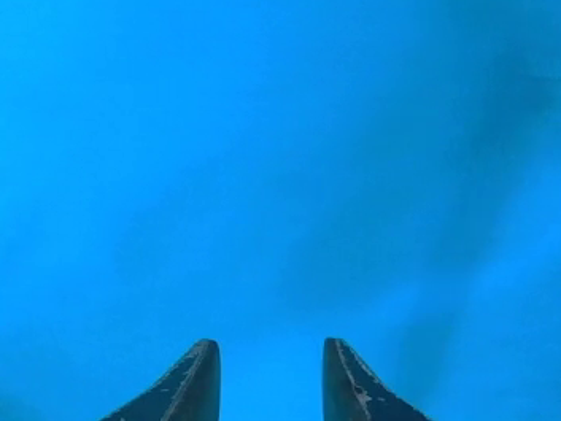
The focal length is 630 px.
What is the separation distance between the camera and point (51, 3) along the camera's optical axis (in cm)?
17.9

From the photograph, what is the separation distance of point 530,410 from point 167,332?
4.96 inches

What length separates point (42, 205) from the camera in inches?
7.65

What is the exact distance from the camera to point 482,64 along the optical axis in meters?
0.178

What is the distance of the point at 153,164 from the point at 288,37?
5.4 centimetres

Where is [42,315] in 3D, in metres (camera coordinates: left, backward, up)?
(0.079, -0.204, -0.035)

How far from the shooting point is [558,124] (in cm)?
18.1

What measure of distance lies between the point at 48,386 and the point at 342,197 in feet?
0.396

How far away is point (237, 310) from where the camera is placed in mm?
201

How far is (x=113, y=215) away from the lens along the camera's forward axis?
0.194 m

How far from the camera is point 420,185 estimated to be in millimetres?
188

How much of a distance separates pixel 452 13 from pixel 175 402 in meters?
0.131

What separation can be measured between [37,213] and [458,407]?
0.500 ft

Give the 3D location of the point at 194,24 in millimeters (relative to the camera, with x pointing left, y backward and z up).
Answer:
(24, -179, 51)

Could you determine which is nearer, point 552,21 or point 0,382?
point 552,21

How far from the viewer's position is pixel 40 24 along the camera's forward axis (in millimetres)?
181

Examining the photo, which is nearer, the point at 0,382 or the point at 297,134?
the point at 297,134

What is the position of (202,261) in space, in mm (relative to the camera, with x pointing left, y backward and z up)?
(25, -197, -16)

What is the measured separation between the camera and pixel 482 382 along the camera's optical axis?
0.670 feet

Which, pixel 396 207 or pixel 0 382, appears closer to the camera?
pixel 396 207

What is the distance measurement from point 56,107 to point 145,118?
26 mm
